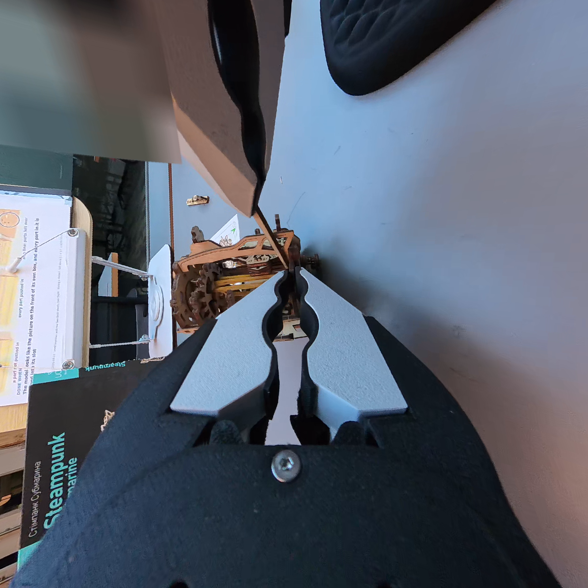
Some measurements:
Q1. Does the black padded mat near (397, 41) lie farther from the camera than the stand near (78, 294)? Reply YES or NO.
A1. NO

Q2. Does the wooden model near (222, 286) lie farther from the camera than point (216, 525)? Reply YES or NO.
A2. YES

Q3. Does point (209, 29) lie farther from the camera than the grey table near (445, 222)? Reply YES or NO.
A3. NO

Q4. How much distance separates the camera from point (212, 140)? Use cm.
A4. I'd estimate 8.5 centimeters.

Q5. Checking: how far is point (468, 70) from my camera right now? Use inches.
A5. Close to 4.8 inches.

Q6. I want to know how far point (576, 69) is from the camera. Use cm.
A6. Close to 9.5 centimeters.

